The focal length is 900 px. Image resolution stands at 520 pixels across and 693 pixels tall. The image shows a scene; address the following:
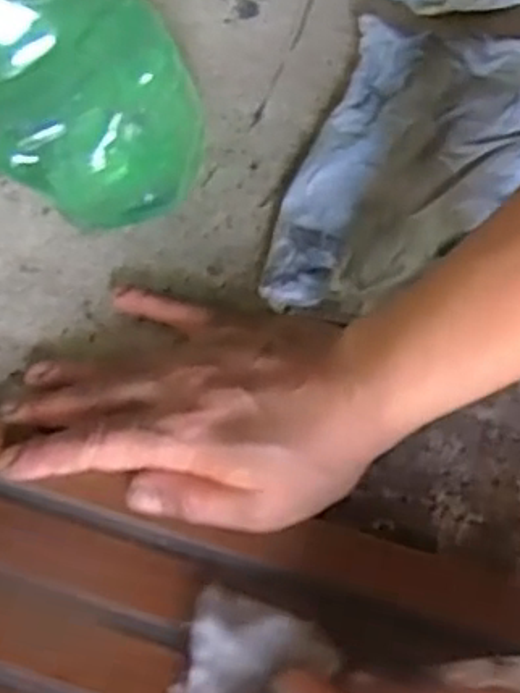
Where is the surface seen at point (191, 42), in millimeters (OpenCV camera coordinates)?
(-36, -159, 465)

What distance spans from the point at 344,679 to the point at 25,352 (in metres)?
0.202

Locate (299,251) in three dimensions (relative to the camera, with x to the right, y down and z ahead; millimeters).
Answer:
(18, -44, 409)

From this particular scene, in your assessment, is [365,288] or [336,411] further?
[365,288]

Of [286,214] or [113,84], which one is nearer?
[113,84]

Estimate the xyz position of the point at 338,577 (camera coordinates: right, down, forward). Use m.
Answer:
(0.032, 0.091, 0.375)

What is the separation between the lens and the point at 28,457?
388mm

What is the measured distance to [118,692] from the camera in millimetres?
372

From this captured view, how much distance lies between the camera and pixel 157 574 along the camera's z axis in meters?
0.380

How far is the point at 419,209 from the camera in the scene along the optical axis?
411mm

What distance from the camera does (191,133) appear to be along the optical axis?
0.411m

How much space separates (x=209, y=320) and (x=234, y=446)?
6.8cm

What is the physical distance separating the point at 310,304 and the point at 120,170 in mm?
104

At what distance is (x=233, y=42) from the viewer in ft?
1.513

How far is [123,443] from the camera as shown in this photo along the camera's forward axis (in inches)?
14.59

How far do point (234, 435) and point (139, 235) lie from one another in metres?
0.128

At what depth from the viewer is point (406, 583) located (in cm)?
37.4

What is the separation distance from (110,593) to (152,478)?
0.049 metres

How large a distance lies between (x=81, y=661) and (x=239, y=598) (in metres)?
0.067

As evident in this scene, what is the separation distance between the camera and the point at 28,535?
1.287ft

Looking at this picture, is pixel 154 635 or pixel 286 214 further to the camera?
pixel 286 214
